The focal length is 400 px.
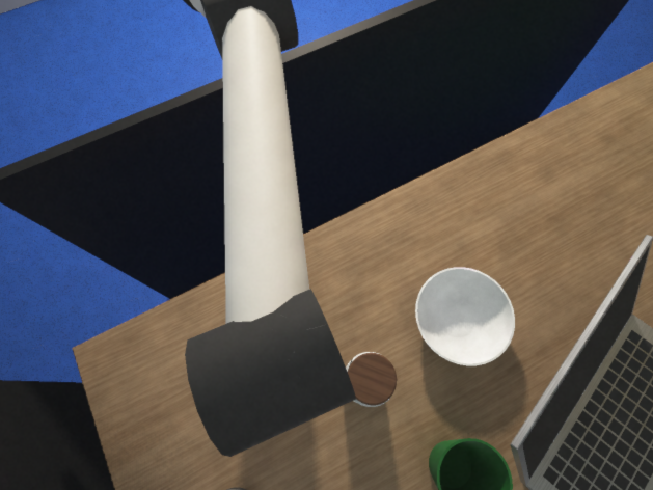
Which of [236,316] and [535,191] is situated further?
[535,191]

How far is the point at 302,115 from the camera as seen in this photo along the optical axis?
83.0 centimetres

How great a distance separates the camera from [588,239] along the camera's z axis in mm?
675

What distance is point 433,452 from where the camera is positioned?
0.546m

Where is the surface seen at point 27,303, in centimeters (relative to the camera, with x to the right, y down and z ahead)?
(-100.5, 19.7, 133.8)

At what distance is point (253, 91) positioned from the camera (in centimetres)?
31.0

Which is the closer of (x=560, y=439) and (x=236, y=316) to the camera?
(x=236, y=316)

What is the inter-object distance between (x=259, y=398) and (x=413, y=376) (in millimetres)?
449

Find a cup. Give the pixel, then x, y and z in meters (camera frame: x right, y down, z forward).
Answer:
(469,467), at (0.200, 0.311, 0.556)

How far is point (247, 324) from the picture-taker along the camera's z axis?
0.727ft

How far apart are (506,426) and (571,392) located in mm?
117

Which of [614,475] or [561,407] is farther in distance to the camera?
[614,475]

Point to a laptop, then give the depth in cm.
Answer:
[600, 404], 57.4 cm

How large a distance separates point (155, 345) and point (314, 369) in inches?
19.57

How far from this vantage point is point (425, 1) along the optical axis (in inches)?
28.64

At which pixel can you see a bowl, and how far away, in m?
(465, 316), 0.628 m

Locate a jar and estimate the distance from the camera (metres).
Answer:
(372, 378), 0.456 metres

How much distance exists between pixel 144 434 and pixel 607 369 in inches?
27.10

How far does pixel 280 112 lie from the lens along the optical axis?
1.031ft

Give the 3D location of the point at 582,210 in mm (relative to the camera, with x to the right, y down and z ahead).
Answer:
(448, -61, 694)

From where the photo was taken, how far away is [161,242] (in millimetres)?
991
